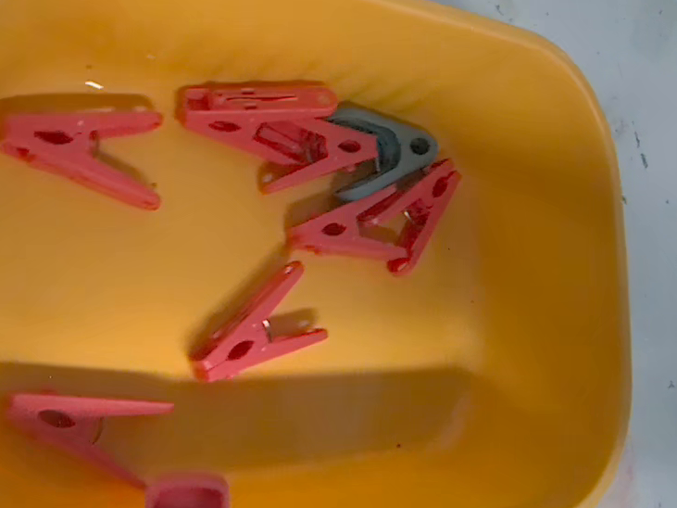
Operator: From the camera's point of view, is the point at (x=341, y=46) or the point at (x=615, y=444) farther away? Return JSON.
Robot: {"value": "point at (x=615, y=444)"}
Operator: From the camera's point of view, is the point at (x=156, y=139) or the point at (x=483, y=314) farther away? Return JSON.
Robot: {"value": "point at (x=483, y=314)"}
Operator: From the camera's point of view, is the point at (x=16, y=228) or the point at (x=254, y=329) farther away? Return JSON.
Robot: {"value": "point at (x=254, y=329)"}
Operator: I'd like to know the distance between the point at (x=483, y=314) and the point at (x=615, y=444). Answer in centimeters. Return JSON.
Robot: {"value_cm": 7.3}
